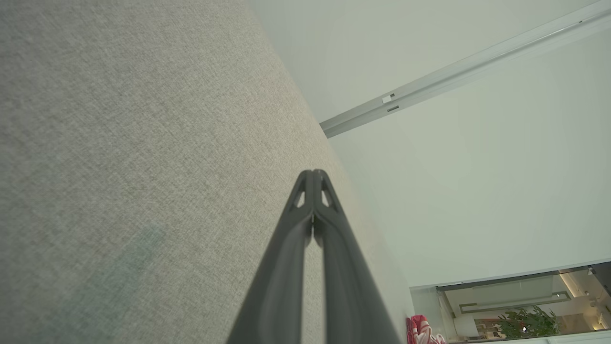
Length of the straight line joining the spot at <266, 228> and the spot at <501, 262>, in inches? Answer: 44.3 in.
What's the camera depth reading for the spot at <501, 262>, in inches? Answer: 35.2 in.
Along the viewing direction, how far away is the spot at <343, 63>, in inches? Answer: 23.8 in.
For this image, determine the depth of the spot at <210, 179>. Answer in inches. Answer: 6.4 in.
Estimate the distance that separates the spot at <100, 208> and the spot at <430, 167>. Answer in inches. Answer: 31.5 in.
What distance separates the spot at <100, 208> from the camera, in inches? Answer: 4.2 in.
